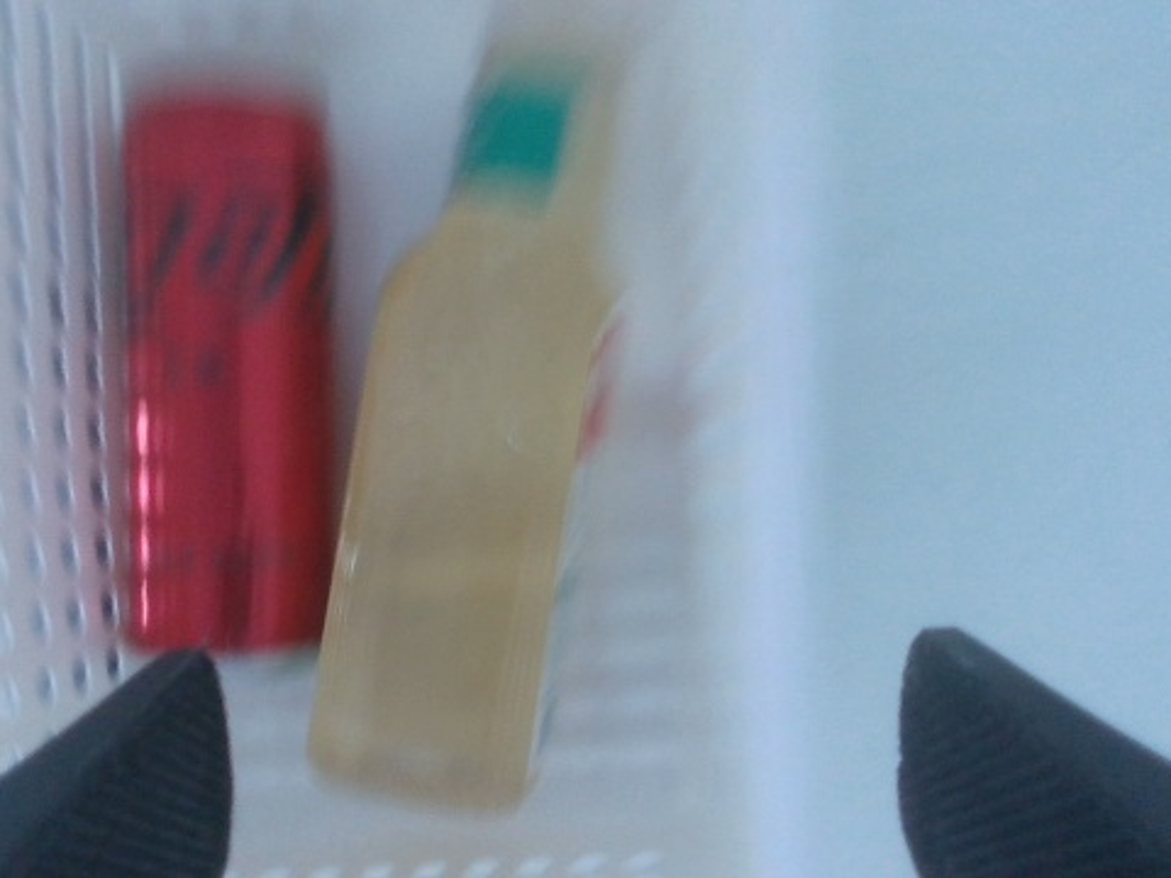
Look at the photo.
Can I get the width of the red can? approx. 46 mm
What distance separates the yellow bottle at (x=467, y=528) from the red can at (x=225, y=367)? approx. 70 mm
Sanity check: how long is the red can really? approx. 128 mm
